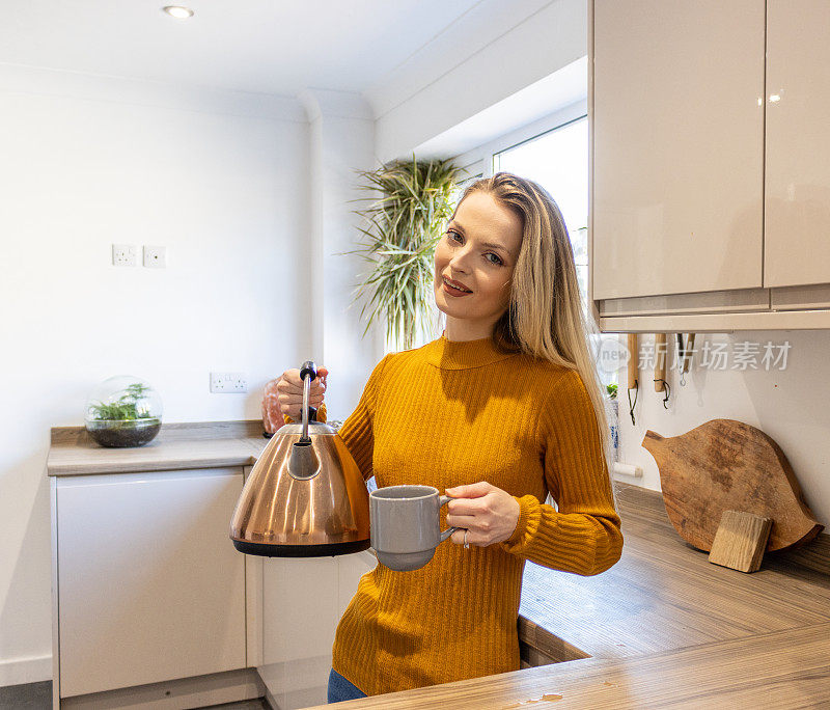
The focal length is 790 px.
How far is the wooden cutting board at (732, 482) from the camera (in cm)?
161.5
